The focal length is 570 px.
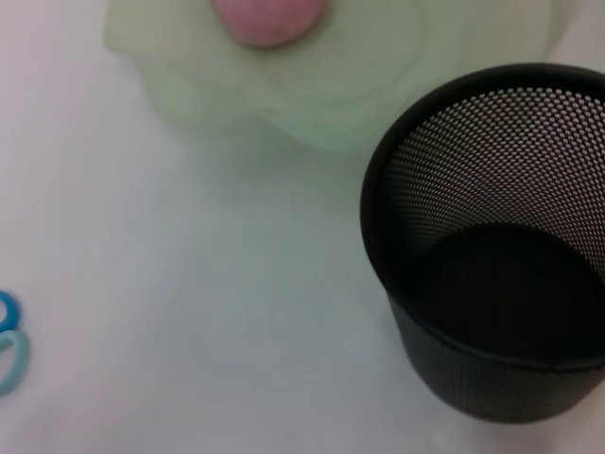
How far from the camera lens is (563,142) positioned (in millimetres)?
177

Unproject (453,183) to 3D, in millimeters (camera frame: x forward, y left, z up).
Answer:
(200, -50, 15)

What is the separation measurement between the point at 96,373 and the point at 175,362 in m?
0.038

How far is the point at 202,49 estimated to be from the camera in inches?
11.94

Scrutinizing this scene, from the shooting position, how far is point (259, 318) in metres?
0.253

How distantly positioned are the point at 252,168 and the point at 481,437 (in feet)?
0.527

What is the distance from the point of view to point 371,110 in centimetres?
28.5

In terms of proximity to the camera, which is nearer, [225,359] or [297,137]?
[225,359]

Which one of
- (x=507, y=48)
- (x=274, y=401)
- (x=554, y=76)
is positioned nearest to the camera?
(x=554, y=76)

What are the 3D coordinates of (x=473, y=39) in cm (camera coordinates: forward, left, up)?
(28.5, -8.1, 9.3)

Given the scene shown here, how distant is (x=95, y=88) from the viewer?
34.1 centimetres

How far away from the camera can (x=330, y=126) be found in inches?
11.31

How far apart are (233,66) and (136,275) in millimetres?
120

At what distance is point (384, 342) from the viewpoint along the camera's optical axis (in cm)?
23.5

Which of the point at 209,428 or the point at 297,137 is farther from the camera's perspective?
the point at 297,137

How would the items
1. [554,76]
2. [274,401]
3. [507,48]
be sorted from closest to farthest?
[554,76], [274,401], [507,48]

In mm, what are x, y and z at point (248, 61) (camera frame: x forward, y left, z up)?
(306, 32, 89)

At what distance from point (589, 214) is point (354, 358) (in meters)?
0.104

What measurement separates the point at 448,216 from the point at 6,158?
0.256 metres

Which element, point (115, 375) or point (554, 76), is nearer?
point (554, 76)

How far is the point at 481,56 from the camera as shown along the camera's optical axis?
0.918ft

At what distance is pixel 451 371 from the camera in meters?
0.162

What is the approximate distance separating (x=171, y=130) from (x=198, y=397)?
14.6cm
